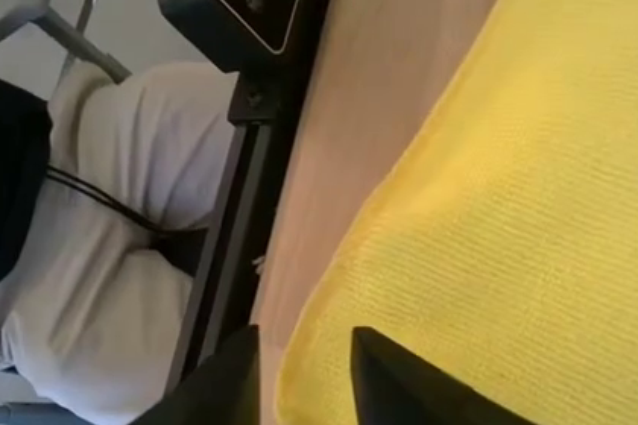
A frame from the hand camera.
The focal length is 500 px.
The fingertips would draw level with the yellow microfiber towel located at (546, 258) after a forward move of 3 centimeters.
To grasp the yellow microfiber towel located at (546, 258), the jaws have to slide right.
